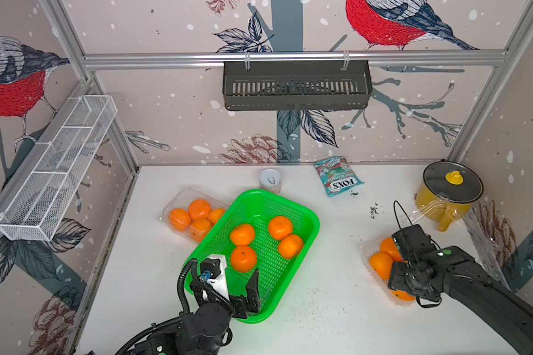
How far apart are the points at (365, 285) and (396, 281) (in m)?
0.169
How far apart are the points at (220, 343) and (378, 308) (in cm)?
51.4
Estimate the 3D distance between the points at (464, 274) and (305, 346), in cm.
44.2
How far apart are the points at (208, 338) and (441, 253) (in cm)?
43.6
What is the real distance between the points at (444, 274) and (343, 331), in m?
0.364
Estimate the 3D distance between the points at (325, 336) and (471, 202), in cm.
56.9
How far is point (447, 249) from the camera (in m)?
0.627
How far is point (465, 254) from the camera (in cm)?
60.8
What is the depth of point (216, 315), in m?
0.544
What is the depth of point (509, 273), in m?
0.970
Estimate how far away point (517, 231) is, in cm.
94.6
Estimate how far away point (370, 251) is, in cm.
98.8
